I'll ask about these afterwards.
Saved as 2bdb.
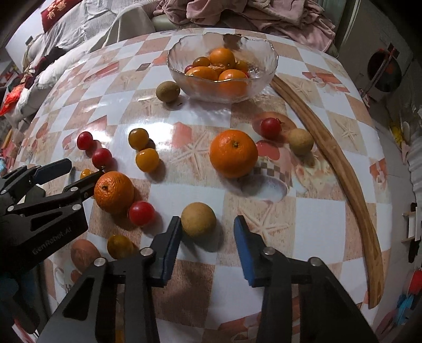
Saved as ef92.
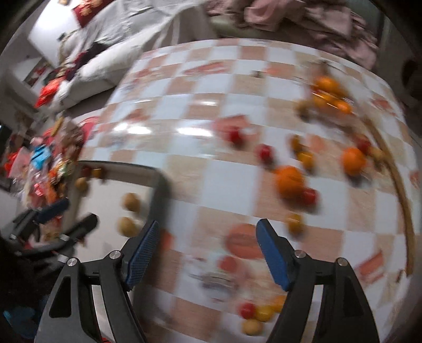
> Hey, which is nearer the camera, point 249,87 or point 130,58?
point 249,87
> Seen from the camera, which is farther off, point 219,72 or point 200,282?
point 219,72
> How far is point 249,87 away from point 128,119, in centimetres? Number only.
24.0
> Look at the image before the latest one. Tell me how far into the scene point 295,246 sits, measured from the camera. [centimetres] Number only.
11.6
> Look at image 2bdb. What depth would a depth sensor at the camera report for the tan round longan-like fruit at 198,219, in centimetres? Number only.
11.0
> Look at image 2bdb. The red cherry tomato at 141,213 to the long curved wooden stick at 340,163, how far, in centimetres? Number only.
19.3
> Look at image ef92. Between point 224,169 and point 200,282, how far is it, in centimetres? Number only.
14.7
